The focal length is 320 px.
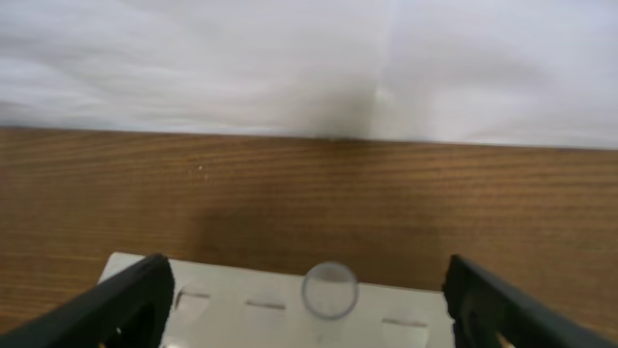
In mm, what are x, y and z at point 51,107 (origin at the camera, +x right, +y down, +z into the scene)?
(-244, -66, 295)

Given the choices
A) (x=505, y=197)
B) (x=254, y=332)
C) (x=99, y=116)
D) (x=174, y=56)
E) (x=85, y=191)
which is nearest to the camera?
(x=254, y=332)

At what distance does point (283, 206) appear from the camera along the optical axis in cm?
25.8

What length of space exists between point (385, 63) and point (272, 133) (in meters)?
0.124

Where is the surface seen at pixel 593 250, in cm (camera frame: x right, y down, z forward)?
(20.2, 5.2, 22.2)

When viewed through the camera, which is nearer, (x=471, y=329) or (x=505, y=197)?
(x=471, y=329)

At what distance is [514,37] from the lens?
0.620ft

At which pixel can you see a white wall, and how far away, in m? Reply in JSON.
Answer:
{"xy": [309, 58], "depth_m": 0.218}

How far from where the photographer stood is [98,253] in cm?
24.8

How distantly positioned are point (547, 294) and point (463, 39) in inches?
6.95

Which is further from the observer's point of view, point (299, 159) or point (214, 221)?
point (299, 159)

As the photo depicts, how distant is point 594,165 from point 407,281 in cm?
18.9

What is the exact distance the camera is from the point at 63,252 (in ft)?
0.823

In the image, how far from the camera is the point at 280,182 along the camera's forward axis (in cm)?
27.0

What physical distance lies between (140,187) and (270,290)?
6.03 inches

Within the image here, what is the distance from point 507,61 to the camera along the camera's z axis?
0.204 metres

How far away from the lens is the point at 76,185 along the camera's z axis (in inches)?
11.20

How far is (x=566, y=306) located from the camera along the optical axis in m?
0.205
